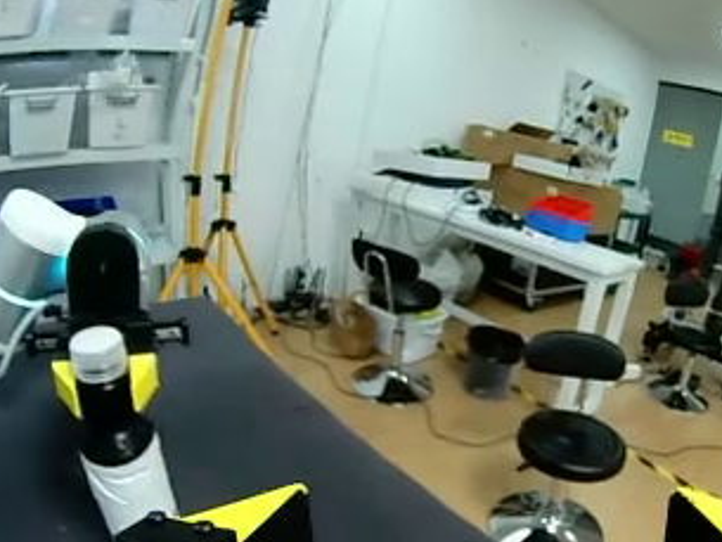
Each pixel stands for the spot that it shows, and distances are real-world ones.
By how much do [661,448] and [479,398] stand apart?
83.4 centimetres

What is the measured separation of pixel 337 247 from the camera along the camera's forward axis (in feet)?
9.95

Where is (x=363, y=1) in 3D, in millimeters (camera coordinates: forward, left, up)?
(2569, 77, 1532)

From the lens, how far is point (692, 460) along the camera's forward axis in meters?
1.61

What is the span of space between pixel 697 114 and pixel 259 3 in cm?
459.5

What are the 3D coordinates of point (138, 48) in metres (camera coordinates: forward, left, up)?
(1.618, 0.882, 0.829)

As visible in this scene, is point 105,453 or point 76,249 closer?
point 105,453

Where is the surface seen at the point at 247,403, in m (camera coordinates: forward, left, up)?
(0.605, 0.149, -0.160)

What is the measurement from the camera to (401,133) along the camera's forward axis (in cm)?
302.2

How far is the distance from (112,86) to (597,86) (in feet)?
12.84

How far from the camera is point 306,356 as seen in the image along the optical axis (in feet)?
7.87

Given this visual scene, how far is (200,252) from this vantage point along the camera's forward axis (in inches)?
79.13

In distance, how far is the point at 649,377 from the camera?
2.33m

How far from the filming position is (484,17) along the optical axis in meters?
3.05

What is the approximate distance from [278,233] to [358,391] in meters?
1.09

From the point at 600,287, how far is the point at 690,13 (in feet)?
9.78

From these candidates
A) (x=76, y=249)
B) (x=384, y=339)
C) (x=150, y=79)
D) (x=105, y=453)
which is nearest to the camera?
(x=105, y=453)

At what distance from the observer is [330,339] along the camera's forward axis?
2595mm

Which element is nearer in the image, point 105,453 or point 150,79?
point 105,453

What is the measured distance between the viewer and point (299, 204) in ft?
9.16

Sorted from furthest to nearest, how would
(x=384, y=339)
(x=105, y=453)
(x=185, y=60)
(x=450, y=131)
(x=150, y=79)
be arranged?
1. (x=450, y=131)
2. (x=384, y=339)
3. (x=185, y=60)
4. (x=150, y=79)
5. (x=105, y=453)

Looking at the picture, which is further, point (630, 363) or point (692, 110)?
point (692, 110)

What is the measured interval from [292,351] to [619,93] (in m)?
3.86
